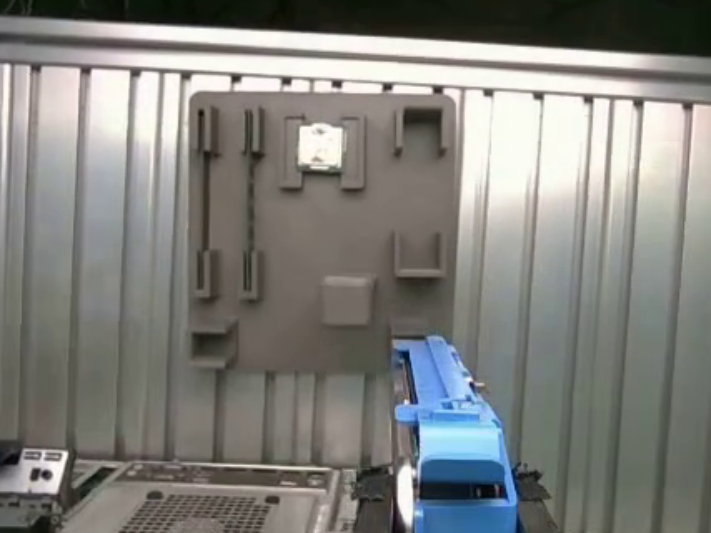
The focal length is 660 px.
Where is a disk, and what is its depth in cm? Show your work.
Pixel: (447, 423)
Endpoints: (415, 490), (515, 481)
Size in pixels = sqrt((515 - 415)^2 + (490 - 481)^2) = 100 px
Physical size: about 2.1 cm
Distance = focal length * physical size / size in pixels = 660 * 2.1 / 100 = 13.9 cm
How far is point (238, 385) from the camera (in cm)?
52.0
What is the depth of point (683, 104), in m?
0.514
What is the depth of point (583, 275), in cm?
51.8
